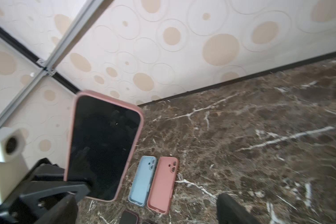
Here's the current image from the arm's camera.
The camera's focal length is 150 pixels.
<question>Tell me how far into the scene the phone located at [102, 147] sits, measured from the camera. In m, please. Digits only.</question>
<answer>0.173</answer>
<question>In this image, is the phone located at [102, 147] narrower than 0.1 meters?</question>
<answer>yes</answer>
